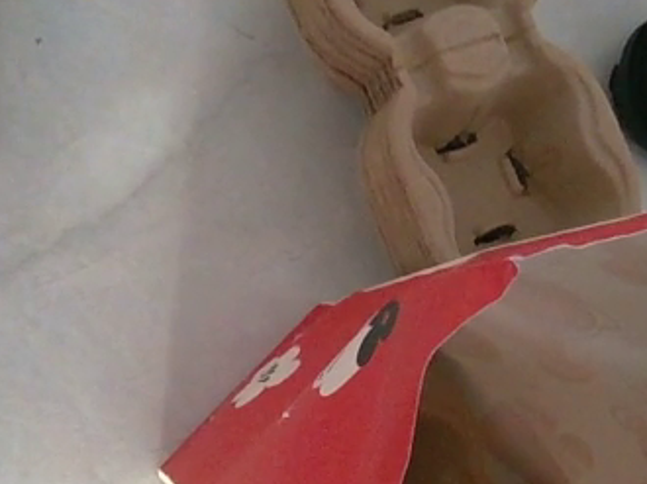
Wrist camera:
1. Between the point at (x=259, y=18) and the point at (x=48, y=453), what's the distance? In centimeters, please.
23.4 centimeters
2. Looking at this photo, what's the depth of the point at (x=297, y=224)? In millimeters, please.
382 millimeters
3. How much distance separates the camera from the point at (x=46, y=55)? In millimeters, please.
363 millimeters
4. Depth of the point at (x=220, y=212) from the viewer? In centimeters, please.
37.2 centimeters
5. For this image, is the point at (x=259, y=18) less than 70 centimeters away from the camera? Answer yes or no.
yes
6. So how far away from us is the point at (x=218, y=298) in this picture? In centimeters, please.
36.4 centimeters
